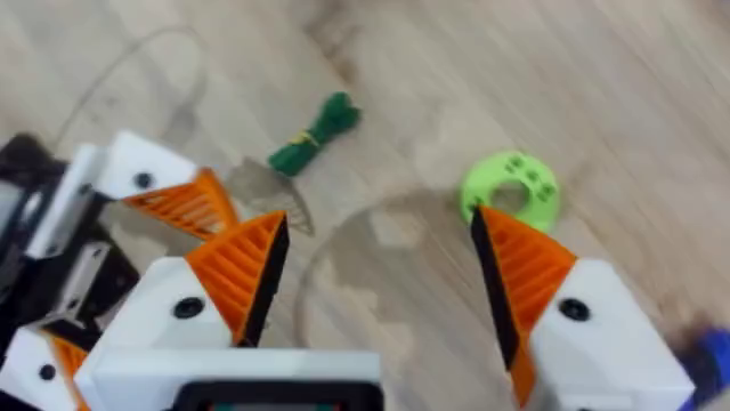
- Find the depth of the lime-green round disc @ x=512, y=193.
- About 15.7 inches.
- Pixel x=80, y=280 or pixel x=308, y=66, which one's closer?
- Pixel x=80, y=280.
- Would you say pixel x=408, y=220 lies more than 20 inches from where the camera is? True or false?
- False.
- How far is it from the lime-green round disc @ x=512, y=193 over to pixel x=308, y=66?
- About 9.3 inches.
- How far does pixel x=197, y=219 lie from the point of view of this shot?
- About 10.2 inches.
